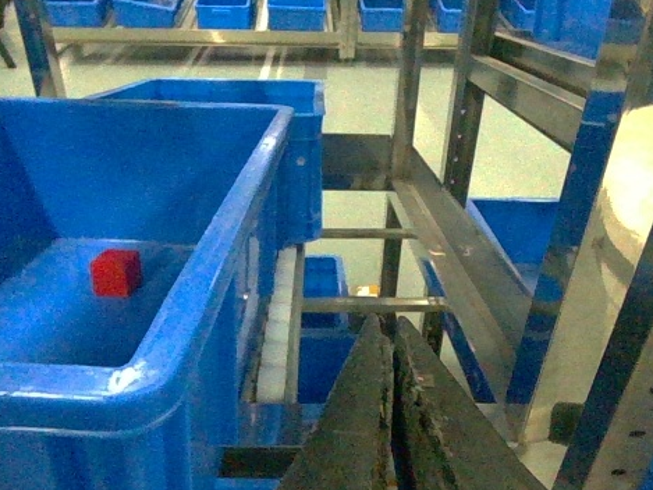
breadth of the red block @ (x=116, y=272) (cm):
4.6
sensor-to-red block @ (x=116, y=272) distance (cm):
53.7
